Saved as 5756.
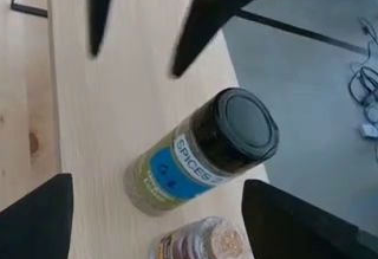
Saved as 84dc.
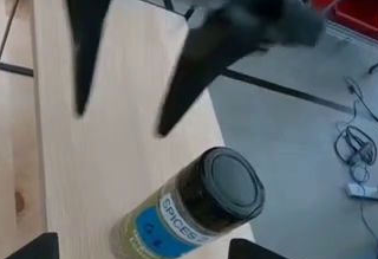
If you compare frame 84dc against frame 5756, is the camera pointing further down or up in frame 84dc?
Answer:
Up.
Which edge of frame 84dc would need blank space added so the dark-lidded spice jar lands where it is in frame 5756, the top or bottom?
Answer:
Bottom.
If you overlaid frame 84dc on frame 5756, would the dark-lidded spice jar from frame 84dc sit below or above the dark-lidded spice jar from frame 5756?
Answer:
Below.
